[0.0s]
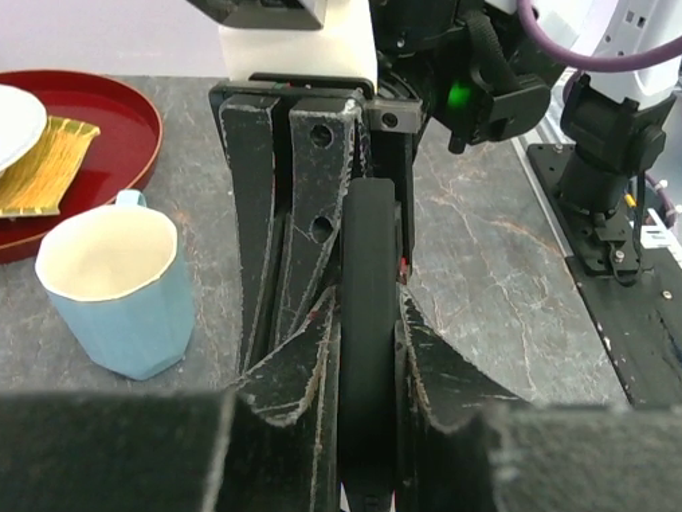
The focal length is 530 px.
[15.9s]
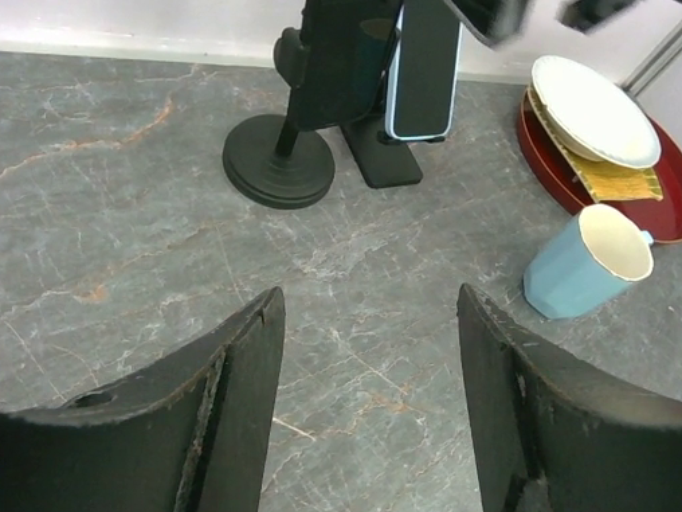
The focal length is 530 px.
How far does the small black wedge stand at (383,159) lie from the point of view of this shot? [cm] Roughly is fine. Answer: Roughly 57 cm.
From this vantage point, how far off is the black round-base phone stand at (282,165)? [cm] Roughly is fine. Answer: 51 cm or so.
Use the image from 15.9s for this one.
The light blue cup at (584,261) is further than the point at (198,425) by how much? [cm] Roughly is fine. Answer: Looks like 37 cm.
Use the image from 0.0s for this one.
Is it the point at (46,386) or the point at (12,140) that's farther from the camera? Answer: The point at (12,140) is more distant.
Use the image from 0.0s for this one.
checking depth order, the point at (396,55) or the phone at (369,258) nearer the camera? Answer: The phone at (369,258) is nearer.
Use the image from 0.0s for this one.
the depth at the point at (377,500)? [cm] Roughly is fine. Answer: It's about 11 cm away.
